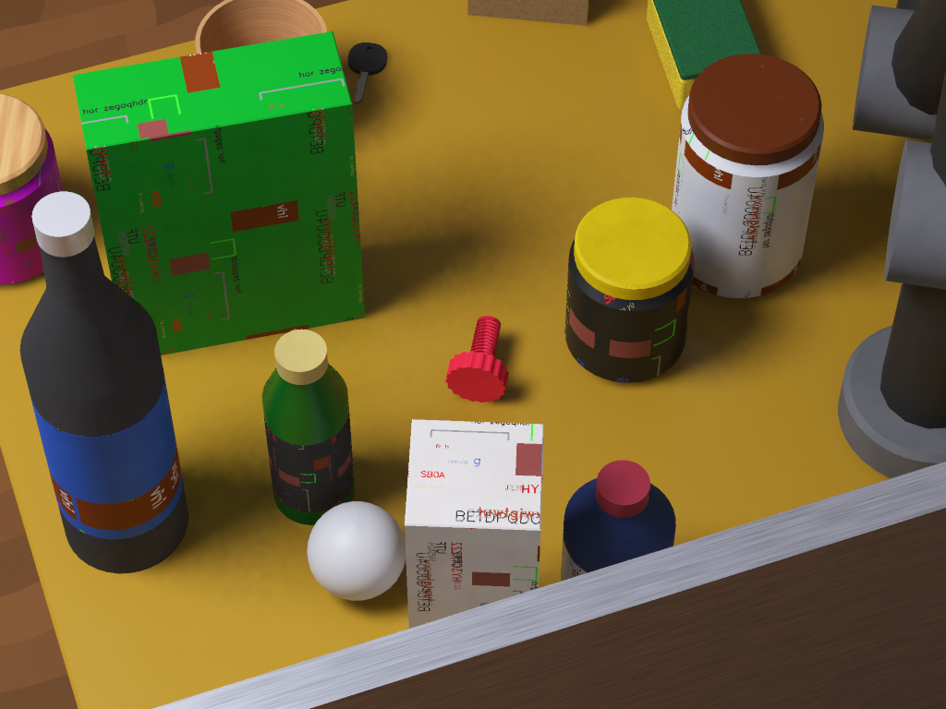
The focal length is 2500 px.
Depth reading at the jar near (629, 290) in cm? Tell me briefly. Roughly 152 centimetres from the viewpoint.
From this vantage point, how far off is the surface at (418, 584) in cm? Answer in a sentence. That's 137 centimetres.
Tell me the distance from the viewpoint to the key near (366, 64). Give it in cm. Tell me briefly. Looks like 175 centimetres.
